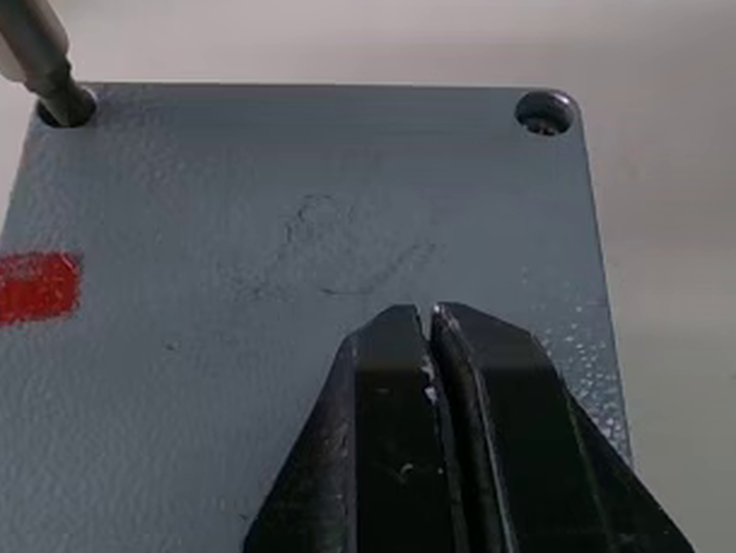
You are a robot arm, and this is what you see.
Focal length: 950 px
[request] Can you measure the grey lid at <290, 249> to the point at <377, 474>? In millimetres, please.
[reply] Approximately 48 millimetres.
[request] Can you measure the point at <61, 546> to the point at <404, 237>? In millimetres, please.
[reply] Approximately 49 millimetres.
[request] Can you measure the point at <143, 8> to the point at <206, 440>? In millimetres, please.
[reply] Approximately 142 millimetres.
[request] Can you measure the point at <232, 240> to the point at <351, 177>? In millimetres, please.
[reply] Approximately 17 millimetres.
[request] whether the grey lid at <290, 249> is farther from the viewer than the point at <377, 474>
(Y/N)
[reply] Y.
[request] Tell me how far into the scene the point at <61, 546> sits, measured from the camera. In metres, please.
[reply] I'd estimate 0.093 metres.
